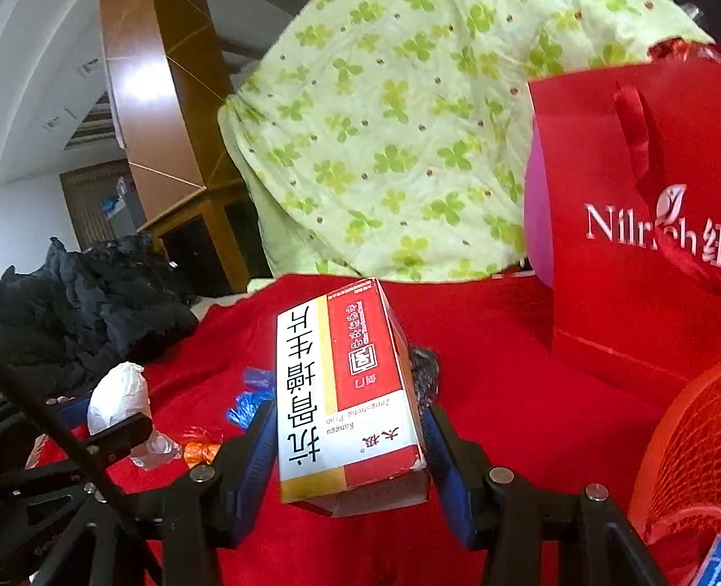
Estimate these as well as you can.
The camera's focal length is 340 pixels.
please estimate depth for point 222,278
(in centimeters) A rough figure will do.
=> 113 centimeters or so.
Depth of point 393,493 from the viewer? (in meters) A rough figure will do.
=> I'd estimate 0.11 meters.
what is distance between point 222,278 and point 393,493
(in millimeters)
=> Just about 1144 millimeters.
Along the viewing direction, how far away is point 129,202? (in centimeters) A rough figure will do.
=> Maybe 357 centimeters.
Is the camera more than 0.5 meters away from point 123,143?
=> Yes
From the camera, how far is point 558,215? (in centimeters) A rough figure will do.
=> Depth: 31 centimeters.
